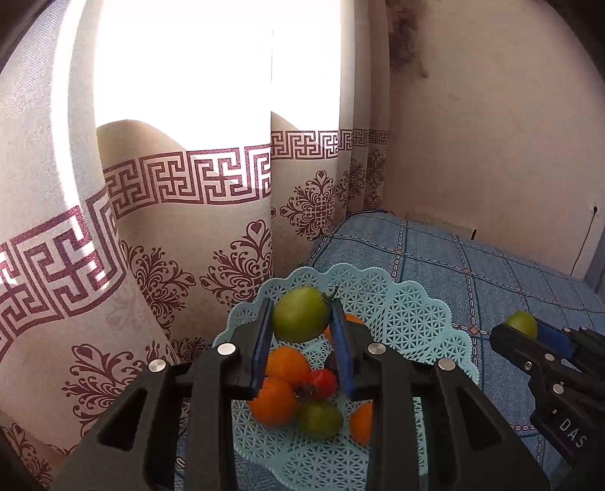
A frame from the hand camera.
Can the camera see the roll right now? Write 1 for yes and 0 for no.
0

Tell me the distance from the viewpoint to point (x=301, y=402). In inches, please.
5.9

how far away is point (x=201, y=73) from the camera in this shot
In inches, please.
5.5

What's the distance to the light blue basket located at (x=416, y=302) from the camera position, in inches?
8.5

